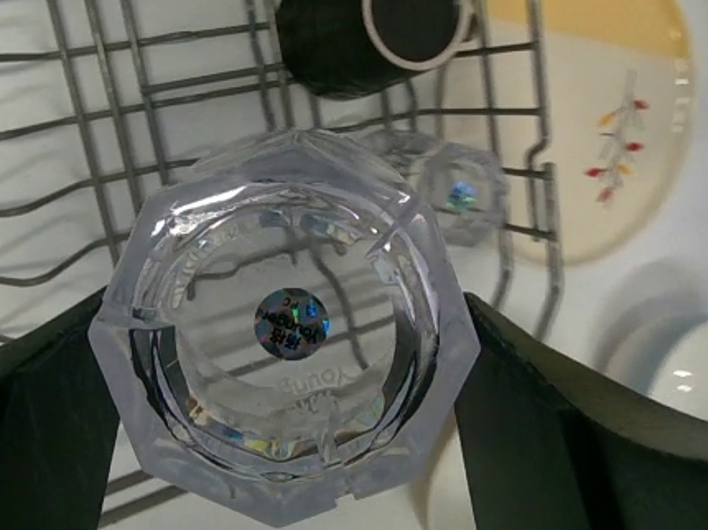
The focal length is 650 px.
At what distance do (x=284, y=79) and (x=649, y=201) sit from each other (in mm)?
281

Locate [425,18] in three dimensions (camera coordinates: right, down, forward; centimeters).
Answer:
(2.9, -9.9, 25.6)

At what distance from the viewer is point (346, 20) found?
25.4 cm

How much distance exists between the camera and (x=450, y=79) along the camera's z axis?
36.0 cm

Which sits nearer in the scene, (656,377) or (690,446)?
(690,446)

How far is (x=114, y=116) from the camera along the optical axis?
0.939ft

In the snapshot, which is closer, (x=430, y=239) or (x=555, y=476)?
(x=555, y=476)

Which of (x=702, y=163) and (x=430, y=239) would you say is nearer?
(x=430, y=239)

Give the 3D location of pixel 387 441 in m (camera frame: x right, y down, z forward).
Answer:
(0.006, 0.033, 0.123)

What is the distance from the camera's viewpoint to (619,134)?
430 mm

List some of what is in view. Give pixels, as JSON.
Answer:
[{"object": "small clear glass", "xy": [288, 321]}]

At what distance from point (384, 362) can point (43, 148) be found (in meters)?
0.221

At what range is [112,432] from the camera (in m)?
0.130

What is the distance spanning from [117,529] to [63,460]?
0.862 ft

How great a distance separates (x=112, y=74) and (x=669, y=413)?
0.271 metres

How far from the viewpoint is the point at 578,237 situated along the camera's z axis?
0.432 meters

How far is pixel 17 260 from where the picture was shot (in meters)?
0.283

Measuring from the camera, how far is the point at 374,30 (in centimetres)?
24.7
